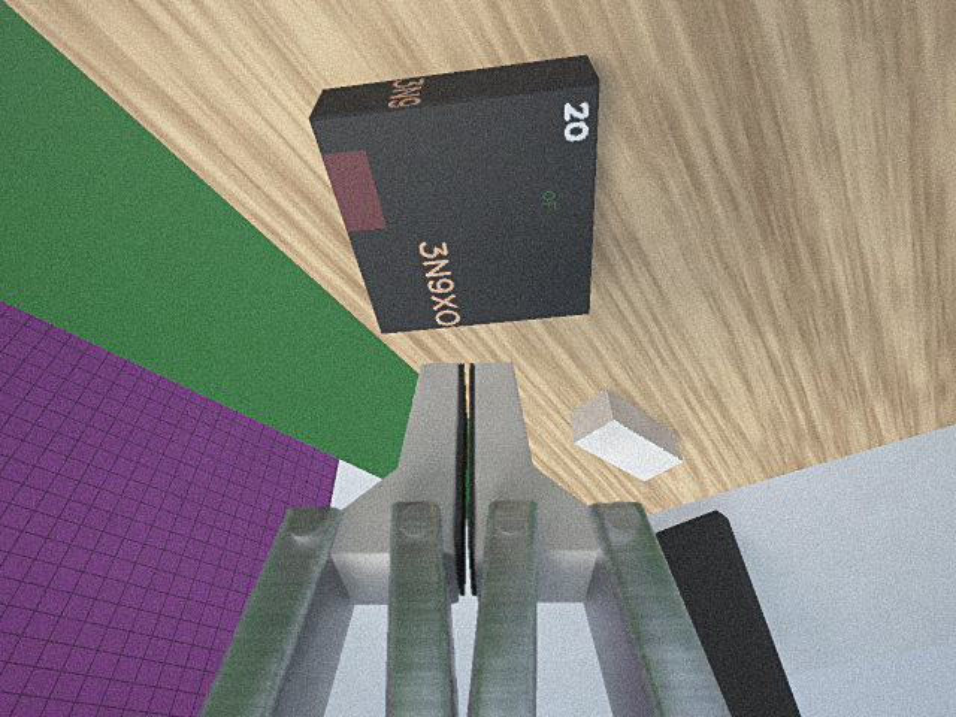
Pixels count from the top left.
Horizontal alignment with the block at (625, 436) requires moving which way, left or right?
Right
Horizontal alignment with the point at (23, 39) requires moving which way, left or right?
Left
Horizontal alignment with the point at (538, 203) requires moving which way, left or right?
Right
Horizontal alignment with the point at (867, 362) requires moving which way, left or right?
Right
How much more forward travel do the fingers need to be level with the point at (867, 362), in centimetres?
10.8 cm
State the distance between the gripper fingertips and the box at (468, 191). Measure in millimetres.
80 mm
